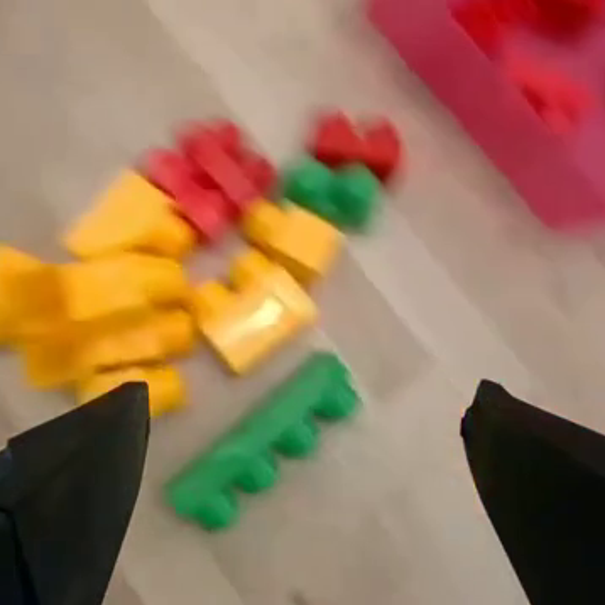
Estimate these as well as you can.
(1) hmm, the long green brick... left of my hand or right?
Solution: left
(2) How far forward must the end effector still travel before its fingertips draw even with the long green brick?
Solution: Approx. 177 mm.
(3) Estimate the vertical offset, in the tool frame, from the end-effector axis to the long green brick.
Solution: Around 131 mm down, I think.
